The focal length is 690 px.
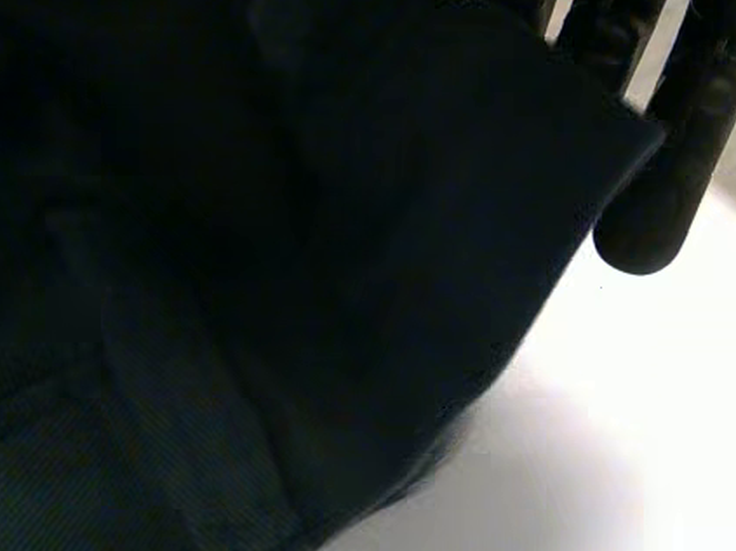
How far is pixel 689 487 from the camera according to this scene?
30.8cm

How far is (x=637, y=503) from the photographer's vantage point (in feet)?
1.00

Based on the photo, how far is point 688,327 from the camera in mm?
363

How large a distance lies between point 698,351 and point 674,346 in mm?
13

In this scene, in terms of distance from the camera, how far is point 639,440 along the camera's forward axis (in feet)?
1.06

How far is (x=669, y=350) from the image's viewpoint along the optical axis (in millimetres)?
353

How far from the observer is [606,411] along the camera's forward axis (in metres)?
0.33

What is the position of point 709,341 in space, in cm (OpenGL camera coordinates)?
(18.5, -3.6, -35.7)

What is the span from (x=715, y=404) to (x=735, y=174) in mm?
281

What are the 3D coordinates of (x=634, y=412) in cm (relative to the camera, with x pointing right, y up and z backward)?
(13.2, -6.8, -33.2)

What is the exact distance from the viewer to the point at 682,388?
339 mm

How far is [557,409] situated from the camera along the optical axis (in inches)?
13.16

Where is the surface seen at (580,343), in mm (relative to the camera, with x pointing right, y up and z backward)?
(113, -36, -358)

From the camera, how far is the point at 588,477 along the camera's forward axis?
0.31m
